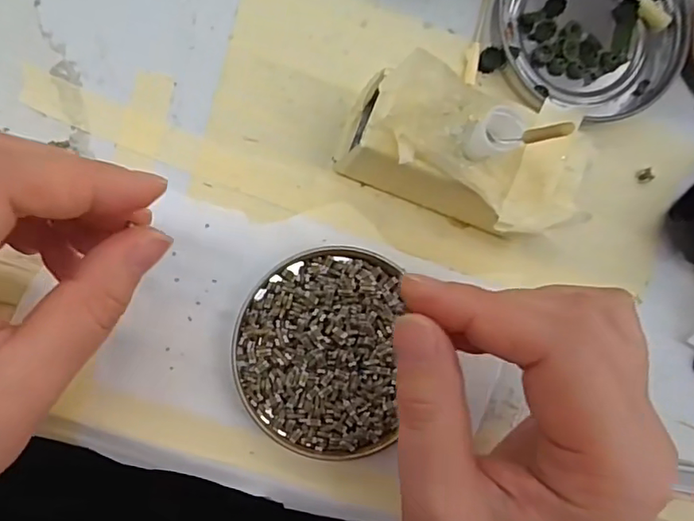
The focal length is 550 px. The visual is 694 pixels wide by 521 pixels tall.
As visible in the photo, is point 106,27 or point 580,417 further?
point 106,27

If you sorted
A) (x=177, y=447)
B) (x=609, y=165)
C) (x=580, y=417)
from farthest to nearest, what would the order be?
1. (x=609, y=165)
2. (x=177, y=447)
3. (x=580, y=417)

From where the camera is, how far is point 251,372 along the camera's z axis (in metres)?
0.20

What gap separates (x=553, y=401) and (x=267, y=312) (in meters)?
0.10

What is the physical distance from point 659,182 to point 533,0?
0.09 m

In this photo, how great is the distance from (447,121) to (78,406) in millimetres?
167

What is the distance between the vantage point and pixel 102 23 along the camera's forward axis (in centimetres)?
21.3

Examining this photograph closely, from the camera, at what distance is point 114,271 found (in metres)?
0.14

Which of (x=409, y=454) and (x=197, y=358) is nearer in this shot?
(x=409, y=454)

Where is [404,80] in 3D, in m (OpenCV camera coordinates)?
(0.016, -0.057, 0.197)

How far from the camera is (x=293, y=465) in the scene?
0.21 metres

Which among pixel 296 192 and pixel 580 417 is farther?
pixel 296 192

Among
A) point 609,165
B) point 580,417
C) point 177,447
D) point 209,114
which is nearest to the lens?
point 580,417

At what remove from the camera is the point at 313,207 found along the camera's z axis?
0.23 meters

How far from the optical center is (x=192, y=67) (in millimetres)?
220

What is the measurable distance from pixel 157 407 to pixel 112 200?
93mm

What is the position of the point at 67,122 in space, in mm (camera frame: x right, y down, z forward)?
(-108, -53, 204)

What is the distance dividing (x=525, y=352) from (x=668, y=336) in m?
0.14

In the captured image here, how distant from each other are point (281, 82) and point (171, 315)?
0.10 metres

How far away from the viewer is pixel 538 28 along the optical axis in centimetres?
26.0

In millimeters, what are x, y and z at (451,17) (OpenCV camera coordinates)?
(39, -97, 254)

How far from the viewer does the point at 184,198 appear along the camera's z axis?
211 millimetres

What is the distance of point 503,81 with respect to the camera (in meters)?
0.26
